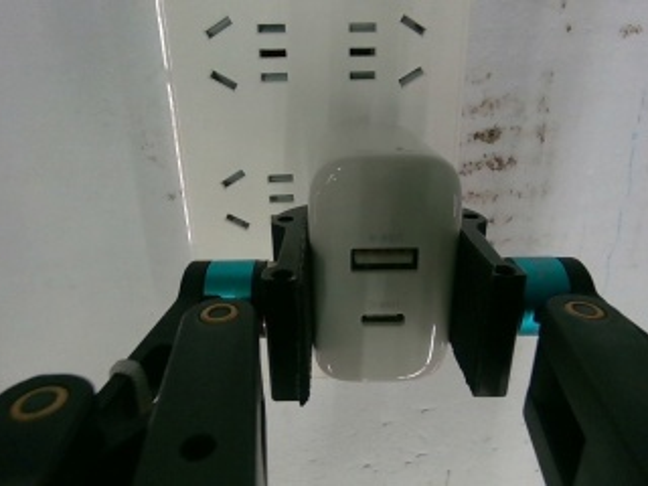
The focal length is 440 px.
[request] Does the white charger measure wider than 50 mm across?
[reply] No
